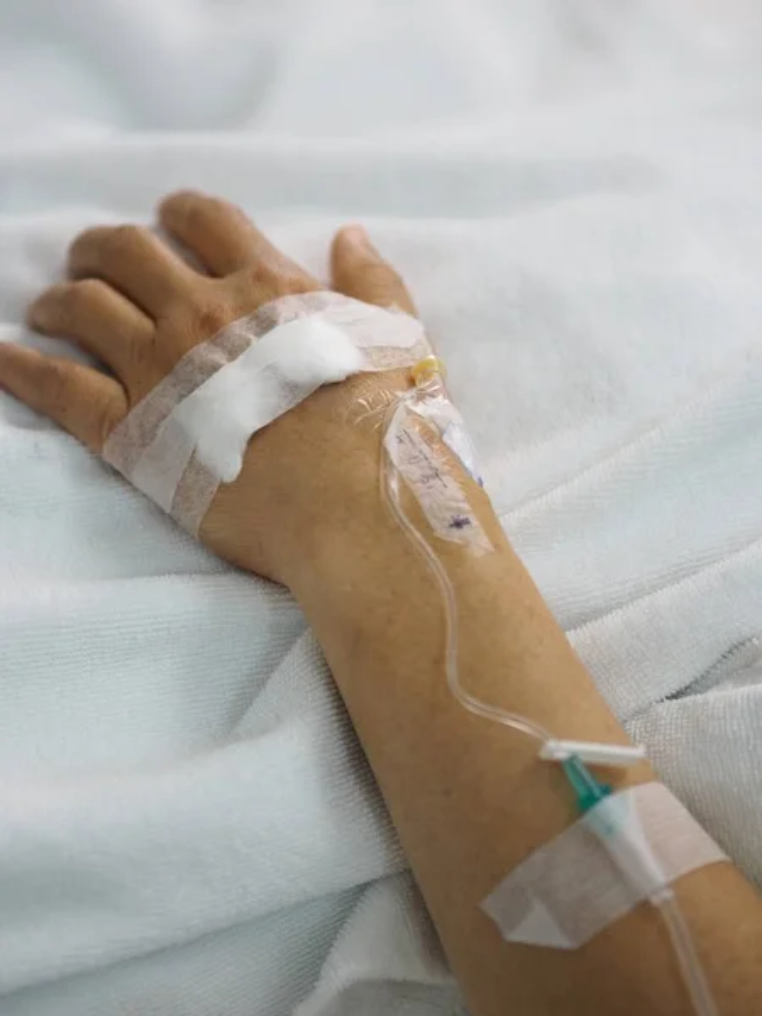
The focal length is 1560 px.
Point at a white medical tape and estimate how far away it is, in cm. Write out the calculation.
Pixel: (249, 390)
Edges: (124, 474), (385, 309)
Apparent size = √((385 - 124)² + (474 - 309)²) = 309 px
Physical size ≈ 9.1 cm
Distance = focal length · physical size / apparent size = 1560 · 9.1 / 309 = 45.9 cm
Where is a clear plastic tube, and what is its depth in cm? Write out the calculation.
Pixel: (442, 586)
Edges: (388, 410), (541, 742)
Apparent size = √((541 - 388)² + (742 - 410)²) = 366 px
Physical size ≈ 9.8 cm
Distance = focal length · physical size / apparent size = 1560 · 9.8 / 366 = 41.8 cm
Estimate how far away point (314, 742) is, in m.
0.408
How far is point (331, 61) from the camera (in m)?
0.576
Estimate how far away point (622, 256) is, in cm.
52.0
